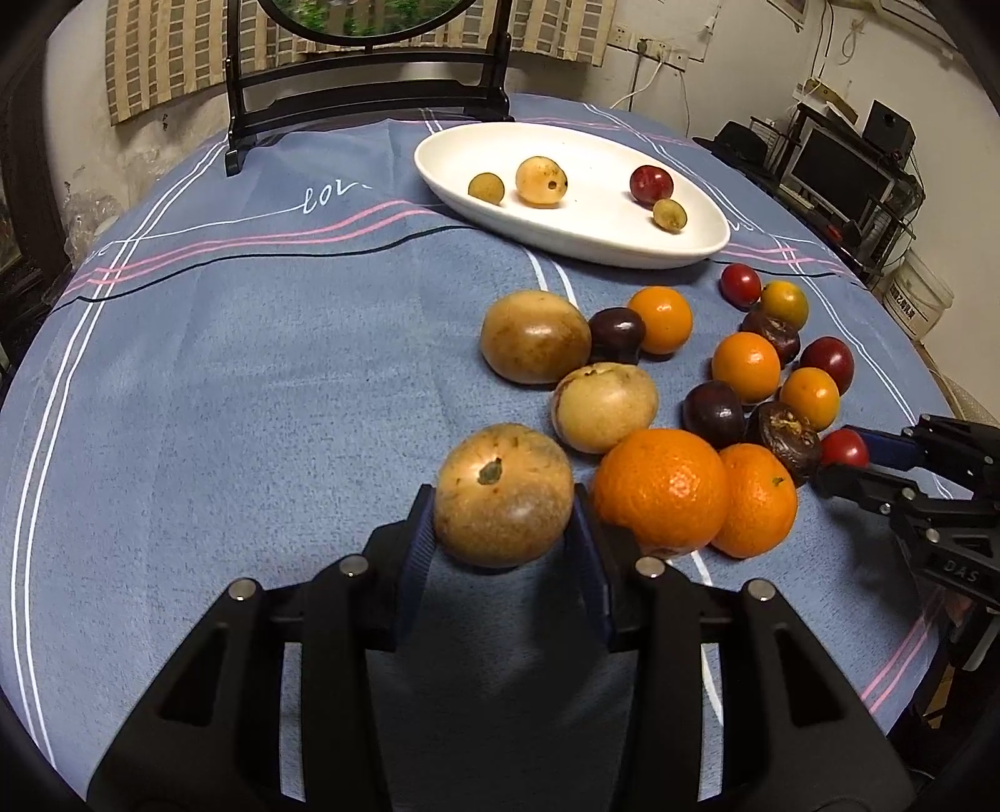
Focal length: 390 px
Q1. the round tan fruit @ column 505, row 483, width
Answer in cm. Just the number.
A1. 4

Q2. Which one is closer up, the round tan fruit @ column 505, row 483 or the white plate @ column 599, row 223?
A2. round tan fruit

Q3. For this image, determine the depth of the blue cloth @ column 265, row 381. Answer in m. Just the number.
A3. 0.14

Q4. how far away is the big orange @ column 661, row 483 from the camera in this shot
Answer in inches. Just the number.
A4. 4

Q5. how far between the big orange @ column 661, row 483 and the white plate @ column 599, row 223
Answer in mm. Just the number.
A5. 221

